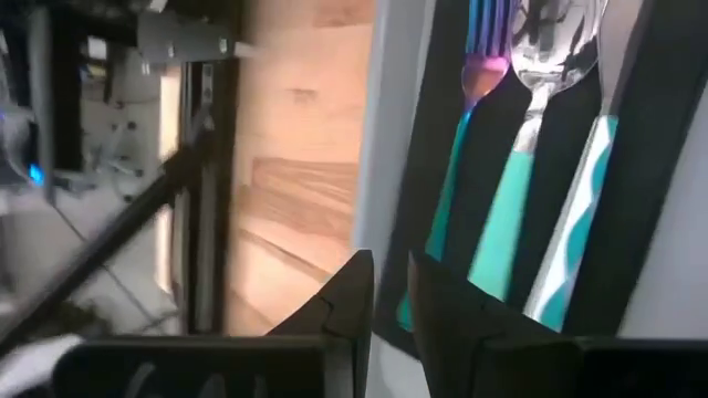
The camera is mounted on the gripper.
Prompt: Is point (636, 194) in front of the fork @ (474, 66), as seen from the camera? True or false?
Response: true

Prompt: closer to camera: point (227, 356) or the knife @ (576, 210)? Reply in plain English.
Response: Pretty sure it's point (227, 356).

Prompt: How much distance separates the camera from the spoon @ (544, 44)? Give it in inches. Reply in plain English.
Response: Roughly 6.3 inches from the viewpoint.

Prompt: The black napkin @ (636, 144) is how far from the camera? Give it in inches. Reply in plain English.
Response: Close to 5.7 inches.

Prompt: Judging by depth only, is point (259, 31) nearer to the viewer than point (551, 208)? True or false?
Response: false

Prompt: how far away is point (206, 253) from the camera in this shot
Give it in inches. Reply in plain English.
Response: Maybe 14.6 inches.

